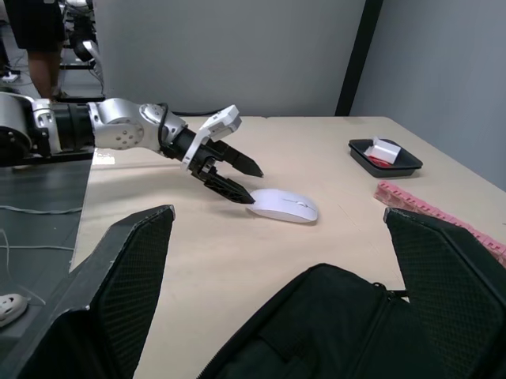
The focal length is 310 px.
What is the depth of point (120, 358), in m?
0.06
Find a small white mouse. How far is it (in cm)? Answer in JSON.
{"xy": [278, 204], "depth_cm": 46.9}
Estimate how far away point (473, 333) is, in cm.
6.3
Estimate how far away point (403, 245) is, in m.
0.09
